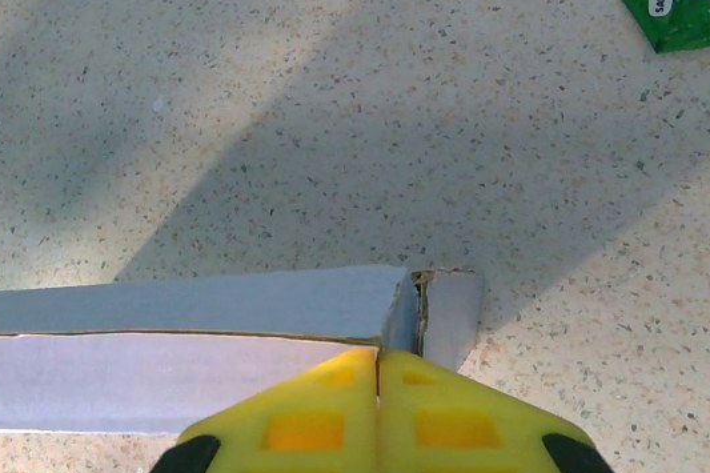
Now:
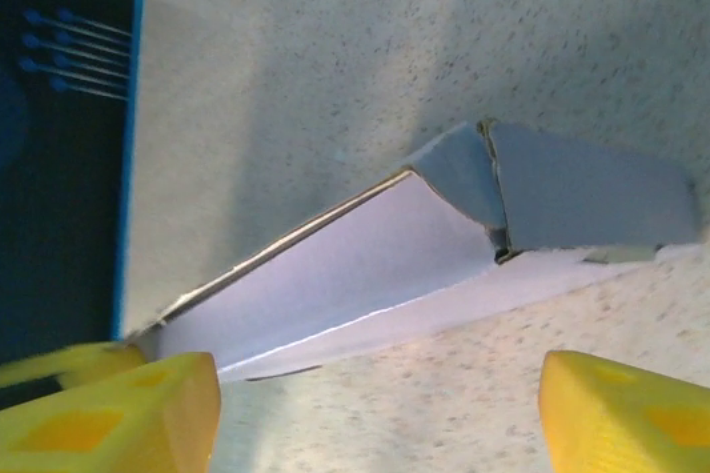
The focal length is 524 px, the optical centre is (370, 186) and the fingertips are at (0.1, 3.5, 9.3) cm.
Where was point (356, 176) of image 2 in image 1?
[172, 141]
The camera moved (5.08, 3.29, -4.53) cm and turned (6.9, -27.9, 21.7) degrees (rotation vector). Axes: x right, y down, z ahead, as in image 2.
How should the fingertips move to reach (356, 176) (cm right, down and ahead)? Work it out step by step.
In image 1: (172, 141)
Lens distortion: small
Corrected for the turn = (172, 141) rotated by (-6.9, 27.9, -21.7) degrees = (440, 230)
Shift in x = 440 - 356 = 84 px
Pixels from centre = 440 - 370 = 70 px
Depth = (focal length * move right - pixels from centre * move ahead) / shift = (524 * 5.08 - 70 * (-4.53)) / 84 = (2661.92 - (-317.1)) / 84 = 2979.02 / 84 = 35.5 cm
Right of the camera = (x - centre x) * depth / focal length = (356 - 370) * 35.5 / 524 = -0.9 cm
Down from the camera = (y - centre y) * depth / focal length = (176 - 186) * 35.5 / 524 = -0.7 cm
From the fingertips = (right, down, depth) - fingertips = (-0.9, -0.7, 35.5) - (0.1, 3.5, 9.3) = (-1.0, -4.2, 26.2) cm
Between the fingers? no
